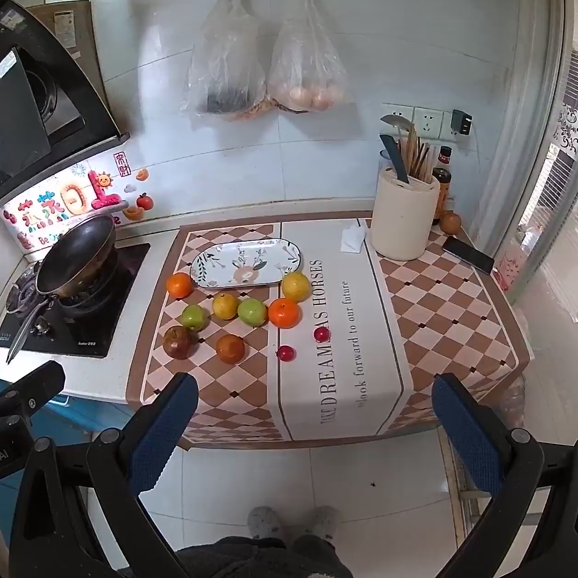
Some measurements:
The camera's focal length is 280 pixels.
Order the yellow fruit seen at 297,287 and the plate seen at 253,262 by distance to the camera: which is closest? yellow fruit
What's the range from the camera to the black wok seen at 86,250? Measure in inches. 25.6
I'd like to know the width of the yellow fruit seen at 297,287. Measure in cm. 6.0
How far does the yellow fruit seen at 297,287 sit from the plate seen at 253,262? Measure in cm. 16.8
